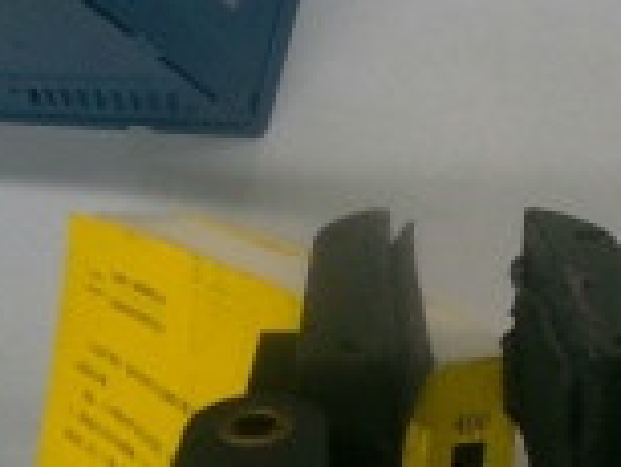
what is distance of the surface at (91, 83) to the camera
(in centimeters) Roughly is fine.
24 cm
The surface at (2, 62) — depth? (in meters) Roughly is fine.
0.24 m
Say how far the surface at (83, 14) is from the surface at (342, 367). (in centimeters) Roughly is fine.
14 cm
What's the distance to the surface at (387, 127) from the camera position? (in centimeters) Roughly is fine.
23 cm
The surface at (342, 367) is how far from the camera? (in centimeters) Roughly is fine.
8 cm
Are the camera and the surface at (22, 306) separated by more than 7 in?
yes
